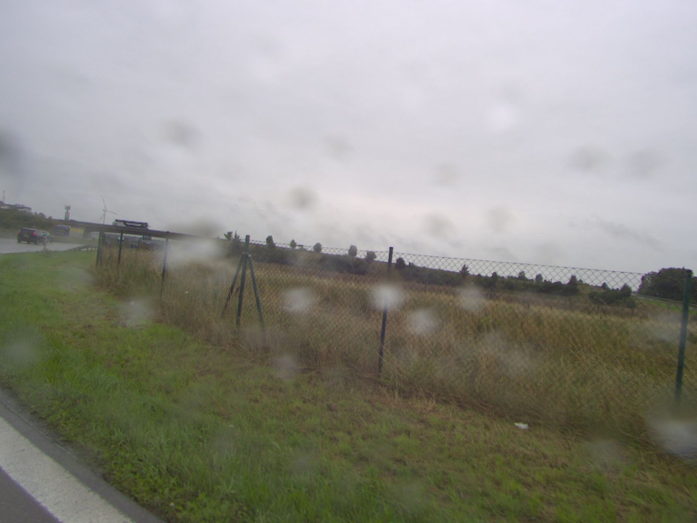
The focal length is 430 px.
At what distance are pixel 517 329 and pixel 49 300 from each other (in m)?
25.9

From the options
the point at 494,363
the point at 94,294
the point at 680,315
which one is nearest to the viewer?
the point at 494,363

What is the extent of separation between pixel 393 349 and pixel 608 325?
28900 millimetres

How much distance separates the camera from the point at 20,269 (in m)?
17.7

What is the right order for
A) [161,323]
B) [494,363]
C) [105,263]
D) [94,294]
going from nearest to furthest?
[494,363]
[161,323]
[94,294]
[105,263]

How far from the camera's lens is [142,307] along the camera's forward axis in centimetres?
941

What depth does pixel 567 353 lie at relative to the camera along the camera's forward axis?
26.5 m

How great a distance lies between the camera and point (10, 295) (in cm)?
944

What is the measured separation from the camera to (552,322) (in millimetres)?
28927

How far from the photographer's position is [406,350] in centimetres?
632

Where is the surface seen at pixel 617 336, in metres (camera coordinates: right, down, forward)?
(18.04, 4.81, 27.79)

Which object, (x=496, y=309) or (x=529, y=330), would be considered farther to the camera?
(x=496, y=309)

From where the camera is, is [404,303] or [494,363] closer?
[494,363]

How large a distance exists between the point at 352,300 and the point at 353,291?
1.51 metres

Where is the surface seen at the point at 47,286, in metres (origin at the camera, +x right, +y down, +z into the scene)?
(-8.44, 0.68, 12.58)

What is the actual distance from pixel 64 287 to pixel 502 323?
81.5ft

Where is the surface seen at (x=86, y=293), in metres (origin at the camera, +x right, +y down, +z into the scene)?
(-6.91, 0.82, 11.77)

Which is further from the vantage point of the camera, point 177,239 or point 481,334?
point 481,334

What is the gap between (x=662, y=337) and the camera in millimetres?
27993

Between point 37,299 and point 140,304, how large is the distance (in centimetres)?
217

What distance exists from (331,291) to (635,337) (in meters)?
21.0

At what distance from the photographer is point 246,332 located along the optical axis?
6.65m

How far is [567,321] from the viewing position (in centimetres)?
2920
